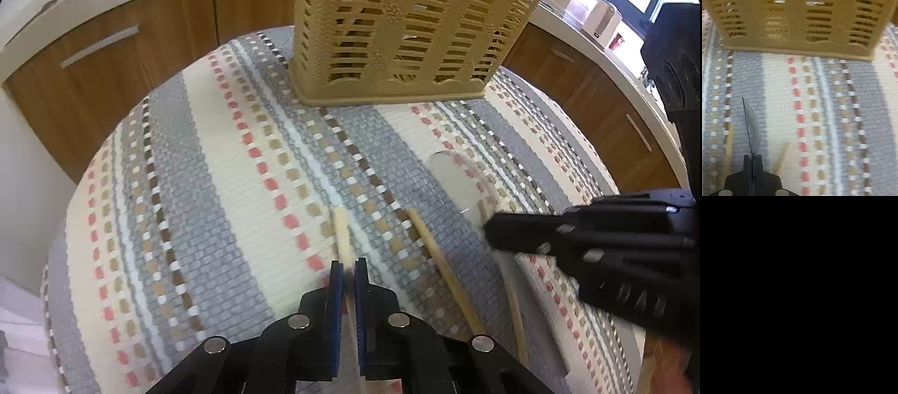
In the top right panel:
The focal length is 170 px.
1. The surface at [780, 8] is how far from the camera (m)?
0.131 m
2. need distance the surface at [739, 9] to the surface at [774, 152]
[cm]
13.3 cm
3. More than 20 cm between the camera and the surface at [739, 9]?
No
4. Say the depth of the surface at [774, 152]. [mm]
137 mm
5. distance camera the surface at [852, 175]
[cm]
13.1 cm
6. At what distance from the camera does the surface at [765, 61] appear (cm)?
17.9 cm
